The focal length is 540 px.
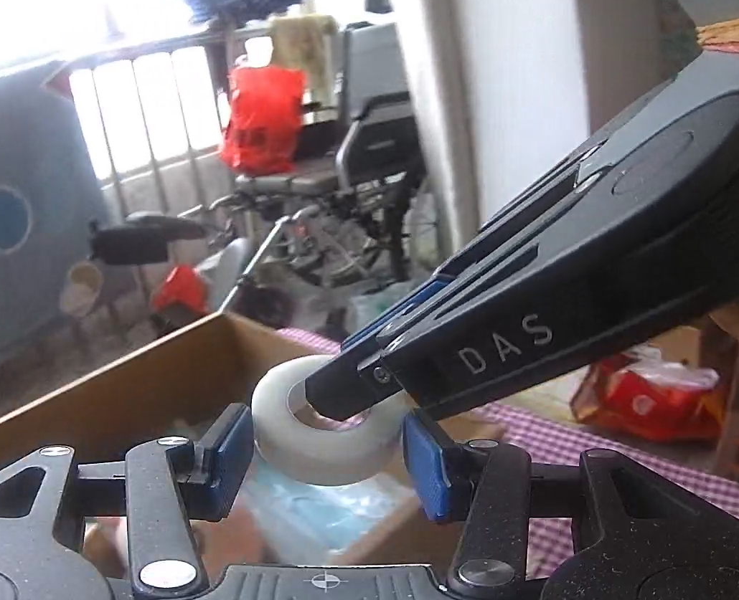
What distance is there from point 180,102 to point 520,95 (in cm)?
121.7

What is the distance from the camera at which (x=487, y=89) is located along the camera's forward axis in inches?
37.99

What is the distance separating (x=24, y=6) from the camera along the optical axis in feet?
4.356

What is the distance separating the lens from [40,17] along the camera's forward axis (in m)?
1.376

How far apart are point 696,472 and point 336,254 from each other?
103.6 centimetres

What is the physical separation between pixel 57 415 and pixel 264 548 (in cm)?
19.0

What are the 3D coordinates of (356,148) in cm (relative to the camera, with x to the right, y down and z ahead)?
(-2.7, -35.3, 122.1)

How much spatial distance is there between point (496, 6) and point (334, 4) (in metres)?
1.195

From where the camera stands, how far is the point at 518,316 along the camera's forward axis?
0.329 ft

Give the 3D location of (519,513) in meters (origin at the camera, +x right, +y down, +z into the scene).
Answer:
(0.024, 0.033, 0.077)

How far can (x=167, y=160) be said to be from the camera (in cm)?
169.0

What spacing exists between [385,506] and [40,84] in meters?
1.586

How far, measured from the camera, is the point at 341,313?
1.294m

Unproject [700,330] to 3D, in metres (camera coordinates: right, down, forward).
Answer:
(0.627, 0.058, 0.881)

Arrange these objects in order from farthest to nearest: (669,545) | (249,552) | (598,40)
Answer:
(598,40) → (249,552) → (669,545)

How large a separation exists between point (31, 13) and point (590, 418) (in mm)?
1996

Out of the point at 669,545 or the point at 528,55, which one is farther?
the point at 528,55

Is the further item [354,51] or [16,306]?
[354,51]

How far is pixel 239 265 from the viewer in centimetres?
114.9

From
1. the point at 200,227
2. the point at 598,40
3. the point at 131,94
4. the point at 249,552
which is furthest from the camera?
the point at 131,94

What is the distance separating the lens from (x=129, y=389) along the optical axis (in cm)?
39.5

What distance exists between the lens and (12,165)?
1301 mm

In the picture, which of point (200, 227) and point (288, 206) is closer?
point (200, 227)
